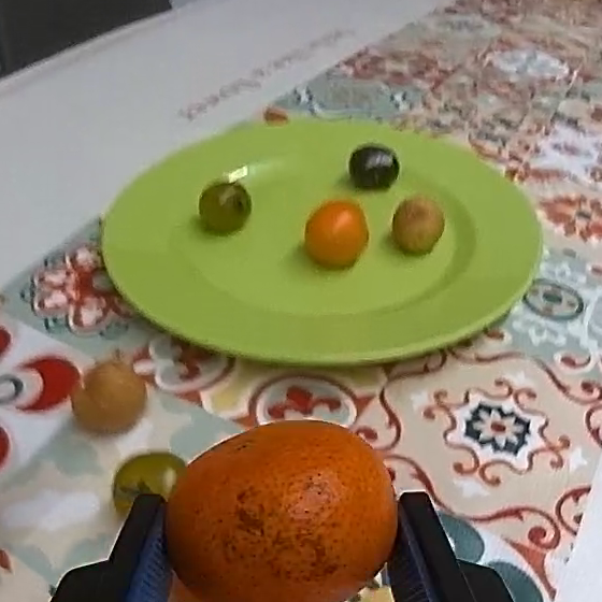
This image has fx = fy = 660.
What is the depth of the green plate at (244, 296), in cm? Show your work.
Physical span ≈ 21.5 cm
Edge pixels: (102, 242), (541, 242)
Span in pixels = 541 − 102 = 439 px
Depth = focal length × physical span ÷ span in pixels = 660 × 21.5 ÷ 439 = 32.3 cm
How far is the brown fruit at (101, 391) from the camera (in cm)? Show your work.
Physical span ≈ 2.6 cm
Edge pixels: (84, 374), (133, 424)
Span in pixels = √((133 − 84)² + (424 − 374)²) = 70 px
Depth = focal length × physical span ÷ span in pixels = 660 × 2.6 ÷ 70 = 24.5 cm
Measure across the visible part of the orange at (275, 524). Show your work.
Physical span ≈ 4.0 cm
Edge pixels: (174, 571), (387, 474)
Span in pixels = √((387 − 174)² + (571 − 474)²) = 234 px
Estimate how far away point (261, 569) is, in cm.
10.1
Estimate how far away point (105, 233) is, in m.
0.320
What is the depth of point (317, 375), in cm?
27.2
